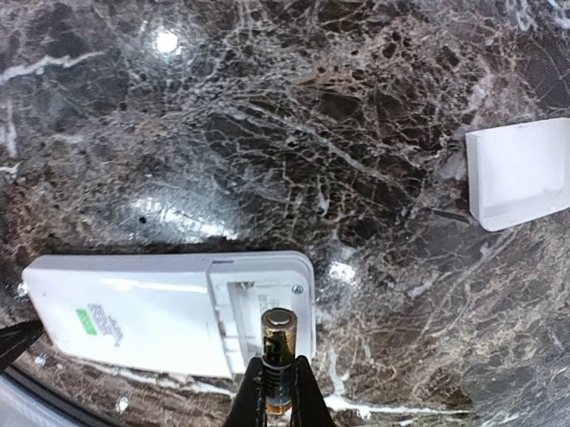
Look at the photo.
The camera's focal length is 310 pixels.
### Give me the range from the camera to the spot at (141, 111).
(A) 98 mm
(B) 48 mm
A

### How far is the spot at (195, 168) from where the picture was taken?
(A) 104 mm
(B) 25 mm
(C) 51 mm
A

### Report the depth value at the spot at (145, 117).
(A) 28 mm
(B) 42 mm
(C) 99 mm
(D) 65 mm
C

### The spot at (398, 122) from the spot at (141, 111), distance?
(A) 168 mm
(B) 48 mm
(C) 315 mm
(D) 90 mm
D

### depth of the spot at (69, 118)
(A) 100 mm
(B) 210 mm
A

